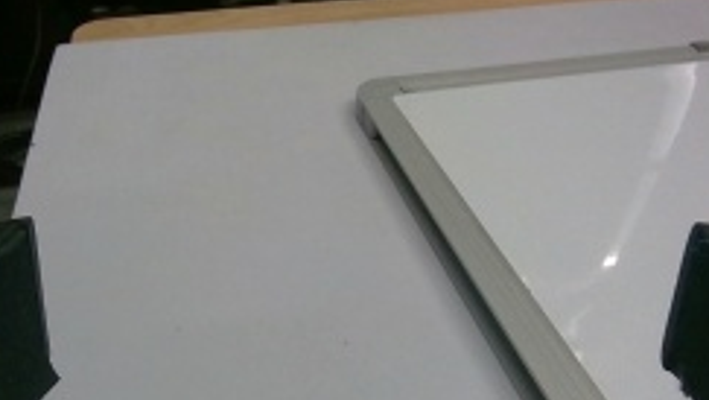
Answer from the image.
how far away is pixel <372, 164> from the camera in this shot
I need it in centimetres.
Approx. 30.0 cm
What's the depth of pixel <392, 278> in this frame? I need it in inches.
Approx. 9.4 in
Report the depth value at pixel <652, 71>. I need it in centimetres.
Approx. 36.9 cm
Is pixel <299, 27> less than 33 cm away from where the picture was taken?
Nope
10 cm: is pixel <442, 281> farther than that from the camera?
Yep
